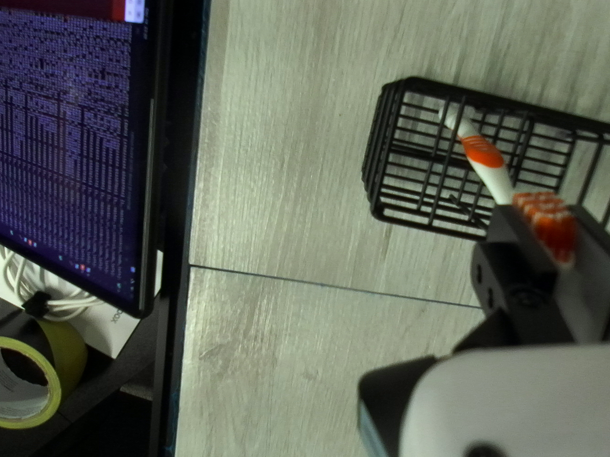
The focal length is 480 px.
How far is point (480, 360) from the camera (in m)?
0.08
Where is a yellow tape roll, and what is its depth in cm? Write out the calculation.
Position in the image: (11, 398)
Endpoints: (4, 328), (39, 424)
Span in pixels = √((39 - 4)² + (424 - 328)²) = 102 px
Physical span ≈ 9.6 cm
Distance from the camera = focal length × physical span / span in pixels = 480 × 9.6 / 102 = 45.2 cm
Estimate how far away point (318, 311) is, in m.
0.32
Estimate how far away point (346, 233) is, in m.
0.31
